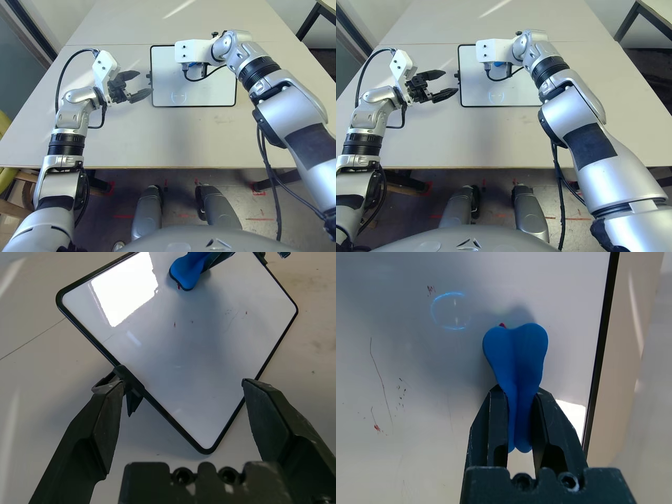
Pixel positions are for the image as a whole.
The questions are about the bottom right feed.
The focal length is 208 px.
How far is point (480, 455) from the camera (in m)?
0.08
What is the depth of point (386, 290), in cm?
11.0
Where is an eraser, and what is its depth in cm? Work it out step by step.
Position in the image: (516, 356)
Endpoints: (514, 328), (527, 452)
Size in the image = √((527 - 514)² + (452 - 328)²) = 125 px
True size ≈ 6.8 cm
Depth = focal length × true size / size in the image = 208 × 6.8 / 125 = 11.3 cm
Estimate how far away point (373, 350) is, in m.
0.12
